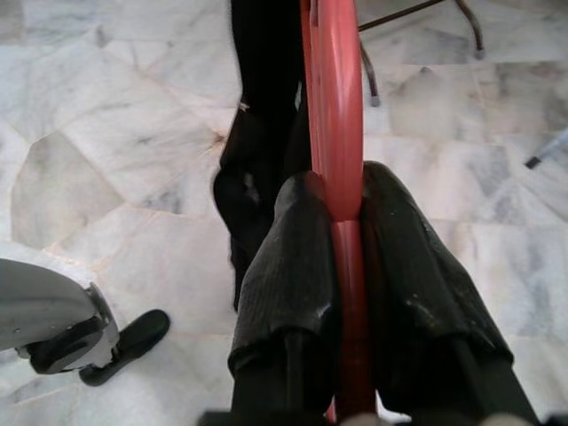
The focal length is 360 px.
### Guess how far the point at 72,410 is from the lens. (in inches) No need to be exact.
26 in.

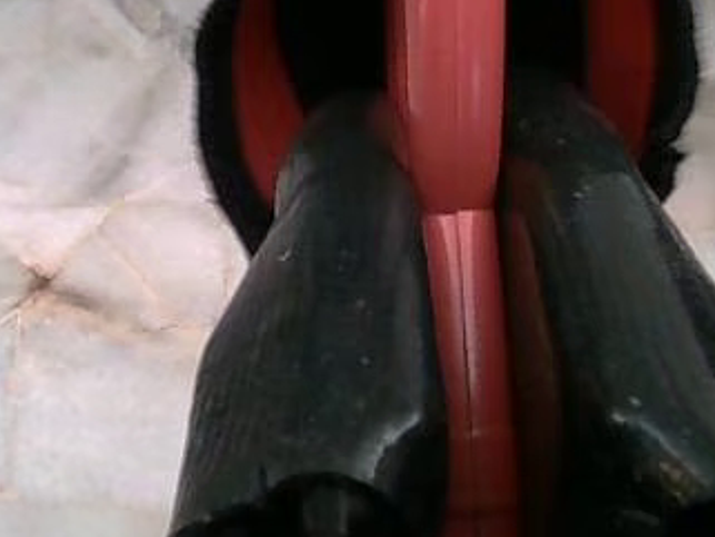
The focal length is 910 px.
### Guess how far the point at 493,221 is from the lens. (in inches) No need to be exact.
3 in.

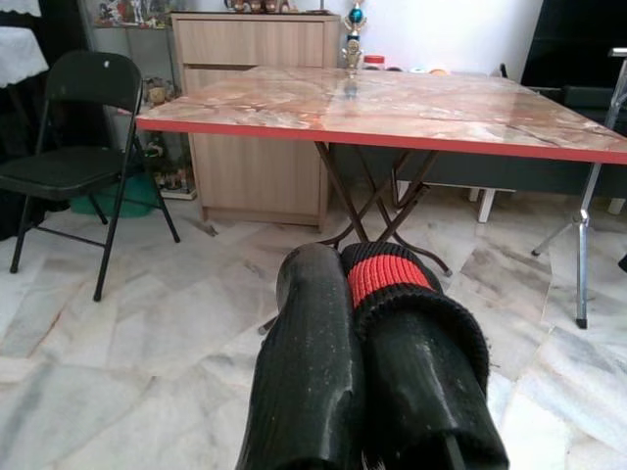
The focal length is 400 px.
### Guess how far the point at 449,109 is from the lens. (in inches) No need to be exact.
33 in.

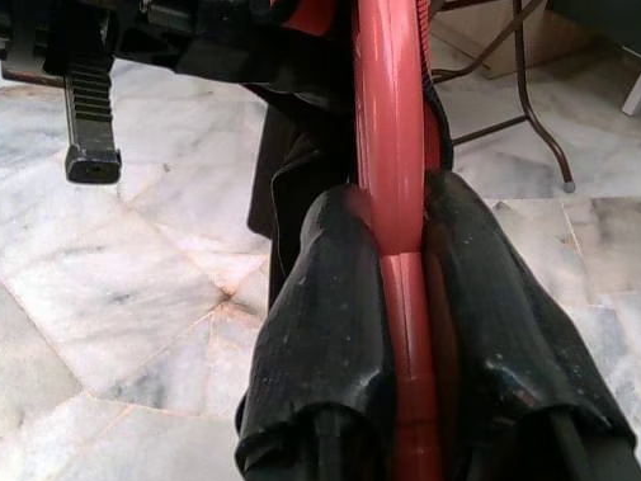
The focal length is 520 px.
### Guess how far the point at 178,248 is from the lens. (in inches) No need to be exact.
44 in.

